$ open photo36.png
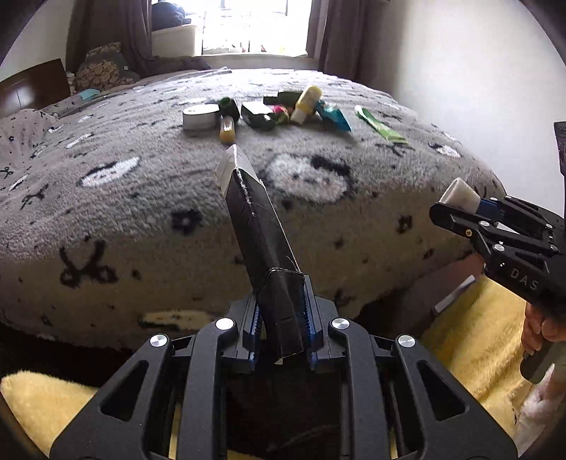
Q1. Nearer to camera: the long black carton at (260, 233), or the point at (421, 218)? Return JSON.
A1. {"value": "long black carton at (260, 233)"}

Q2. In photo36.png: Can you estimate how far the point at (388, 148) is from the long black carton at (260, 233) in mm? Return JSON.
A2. {"value_mm": 280}

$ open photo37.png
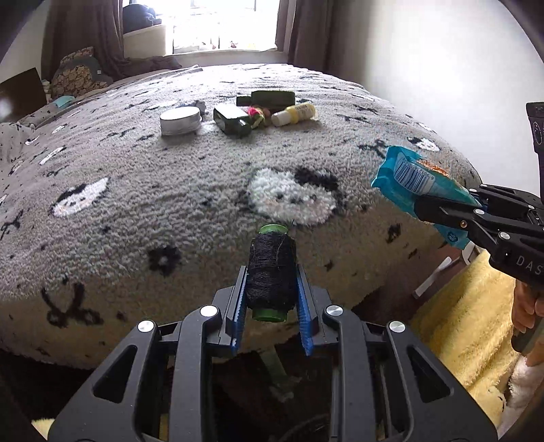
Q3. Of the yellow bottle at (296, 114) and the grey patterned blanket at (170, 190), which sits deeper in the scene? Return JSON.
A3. {"value": "yellow bottle"}

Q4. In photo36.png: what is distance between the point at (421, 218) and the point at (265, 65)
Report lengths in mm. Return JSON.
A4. {"value_mm": 1784}

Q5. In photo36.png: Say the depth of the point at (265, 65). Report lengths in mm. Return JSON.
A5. {"value_mm": 1415}

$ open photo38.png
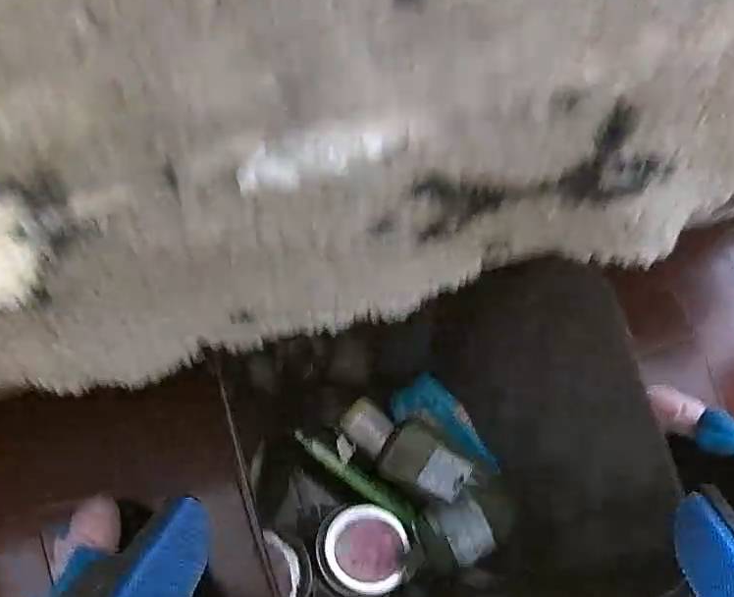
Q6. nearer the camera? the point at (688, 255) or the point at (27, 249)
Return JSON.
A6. {"value": "point at (27, 249)"}

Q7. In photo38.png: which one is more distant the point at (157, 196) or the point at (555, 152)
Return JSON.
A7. {"value": "point at (555, 152)"}

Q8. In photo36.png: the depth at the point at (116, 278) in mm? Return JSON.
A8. {"value_mm": 158}

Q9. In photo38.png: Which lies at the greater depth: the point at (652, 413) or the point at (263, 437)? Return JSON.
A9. {"value": "point at (263, 437)"}

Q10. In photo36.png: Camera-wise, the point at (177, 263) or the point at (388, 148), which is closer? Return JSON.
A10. {"value": "point at (177, 263)"}

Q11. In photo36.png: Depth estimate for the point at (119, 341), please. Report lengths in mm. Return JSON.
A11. {"value_mm": 208}

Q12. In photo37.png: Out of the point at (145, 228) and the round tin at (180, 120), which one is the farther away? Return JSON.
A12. {"value": "round tin at (180, 120)"}

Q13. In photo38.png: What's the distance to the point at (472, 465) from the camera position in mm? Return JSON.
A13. {"value_mm": 425}

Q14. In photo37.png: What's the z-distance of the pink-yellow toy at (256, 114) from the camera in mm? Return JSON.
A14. {"value_mm": 289}

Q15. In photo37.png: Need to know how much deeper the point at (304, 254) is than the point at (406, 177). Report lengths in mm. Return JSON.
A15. {"value_mm": 59}

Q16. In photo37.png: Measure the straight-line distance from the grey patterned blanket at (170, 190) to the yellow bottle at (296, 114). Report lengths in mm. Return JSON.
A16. {"value_mm": 237}

